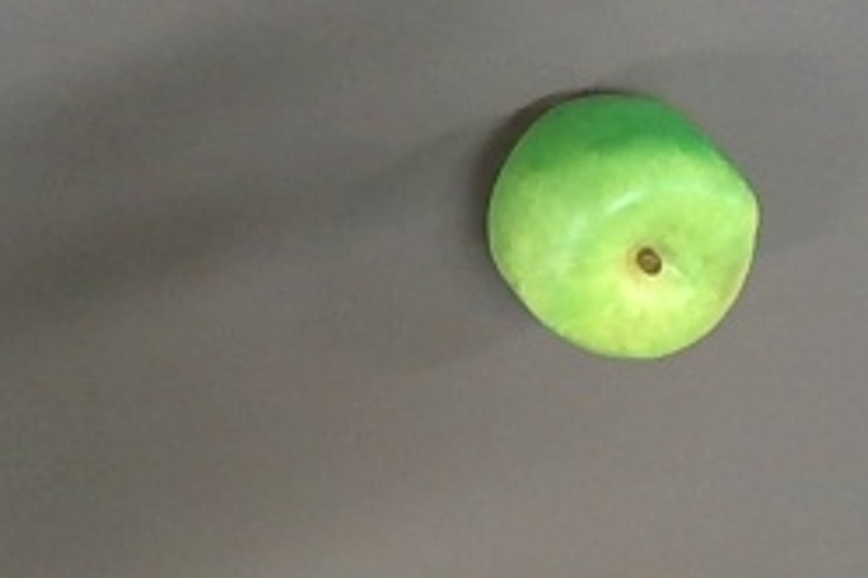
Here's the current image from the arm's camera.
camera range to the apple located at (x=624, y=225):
40.3 cm.
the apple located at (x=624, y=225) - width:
8.2 cm.
